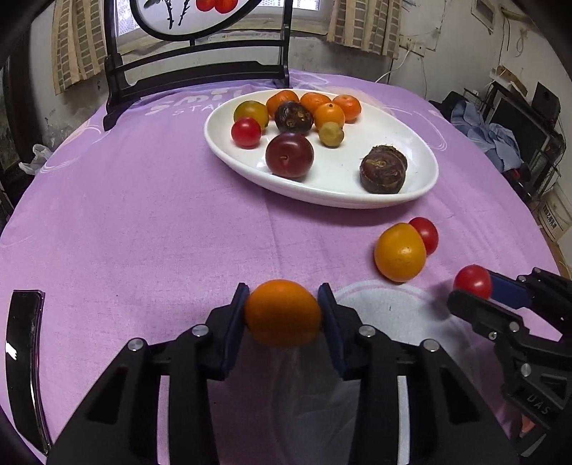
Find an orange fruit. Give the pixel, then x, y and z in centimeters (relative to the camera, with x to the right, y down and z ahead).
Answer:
[282, 315], at (0.0, 3.5, 9.3)

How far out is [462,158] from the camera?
0.27 meters

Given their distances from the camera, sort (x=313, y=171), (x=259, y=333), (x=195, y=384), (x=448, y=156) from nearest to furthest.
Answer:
(x=195, y=384) < (x=259, y=333) < (x=313, y=171) < (x=448, y=156)

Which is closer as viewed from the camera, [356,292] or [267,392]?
[267,392]

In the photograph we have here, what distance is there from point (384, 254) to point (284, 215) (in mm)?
79

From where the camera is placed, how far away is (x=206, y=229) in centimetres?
15.3

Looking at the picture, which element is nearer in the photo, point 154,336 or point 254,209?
point 154,336

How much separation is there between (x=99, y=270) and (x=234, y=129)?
174 millimetres

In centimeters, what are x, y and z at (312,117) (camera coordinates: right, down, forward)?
(3.5, -13.7, 22.8)

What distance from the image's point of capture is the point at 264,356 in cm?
10.6

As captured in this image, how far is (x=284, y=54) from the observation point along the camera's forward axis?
301 millimetres

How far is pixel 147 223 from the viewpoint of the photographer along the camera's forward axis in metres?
0.15

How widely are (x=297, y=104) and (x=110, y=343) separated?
0.912 ft

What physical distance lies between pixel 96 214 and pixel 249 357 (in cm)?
18.6

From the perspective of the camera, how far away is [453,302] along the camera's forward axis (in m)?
0.10

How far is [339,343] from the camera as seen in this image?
2.92 inches

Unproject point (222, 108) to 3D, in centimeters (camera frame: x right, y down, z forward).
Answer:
(-7.1, -14.9, 22.2)

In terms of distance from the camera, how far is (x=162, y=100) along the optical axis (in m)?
0.32

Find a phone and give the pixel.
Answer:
[25,357]
